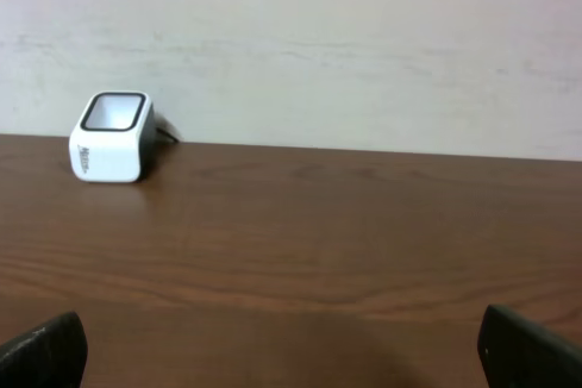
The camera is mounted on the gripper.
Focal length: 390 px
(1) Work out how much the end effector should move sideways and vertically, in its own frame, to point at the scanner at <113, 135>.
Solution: Left by 20.3 cm, then down by 4.7 cm
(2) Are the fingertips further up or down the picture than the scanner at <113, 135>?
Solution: Down
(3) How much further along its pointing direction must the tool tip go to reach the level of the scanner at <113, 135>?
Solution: Roughly 39.4 cm
